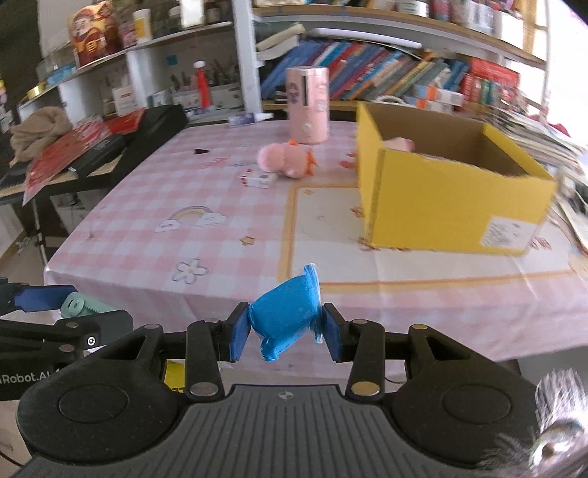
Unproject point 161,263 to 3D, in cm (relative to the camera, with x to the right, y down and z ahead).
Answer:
(-14.6, 2.3, 30.6)

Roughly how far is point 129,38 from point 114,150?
46.8cm

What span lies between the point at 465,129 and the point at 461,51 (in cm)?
61.0

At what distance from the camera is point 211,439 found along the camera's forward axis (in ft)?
0.133

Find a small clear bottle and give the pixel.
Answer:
(248, 118)

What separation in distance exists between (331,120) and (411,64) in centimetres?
31.3

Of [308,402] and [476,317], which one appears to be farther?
[476,317]

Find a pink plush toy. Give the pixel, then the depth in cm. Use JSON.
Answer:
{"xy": [285, 160], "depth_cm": 41.0}

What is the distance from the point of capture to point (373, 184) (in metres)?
0.259

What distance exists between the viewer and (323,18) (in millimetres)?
592

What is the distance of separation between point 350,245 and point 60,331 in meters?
0.286

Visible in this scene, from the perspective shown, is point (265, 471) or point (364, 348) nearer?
point (265, 471)

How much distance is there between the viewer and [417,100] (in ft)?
2.087

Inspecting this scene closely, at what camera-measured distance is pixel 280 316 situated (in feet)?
0.416

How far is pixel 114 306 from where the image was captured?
0.990 ft

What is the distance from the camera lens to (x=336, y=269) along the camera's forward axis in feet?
0.930

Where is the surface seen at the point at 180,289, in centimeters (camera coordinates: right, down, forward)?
(-10.8, 4.8, 27.4)

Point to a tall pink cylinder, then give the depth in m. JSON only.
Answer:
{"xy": [308, 105], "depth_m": 0.493}

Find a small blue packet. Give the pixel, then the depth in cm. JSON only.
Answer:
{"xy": [286, 313], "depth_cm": 12.7}

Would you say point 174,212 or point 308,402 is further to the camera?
point 174,212

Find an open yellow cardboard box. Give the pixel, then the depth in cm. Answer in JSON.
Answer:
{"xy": [441, 206], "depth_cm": 25.0}

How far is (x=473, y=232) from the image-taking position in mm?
263
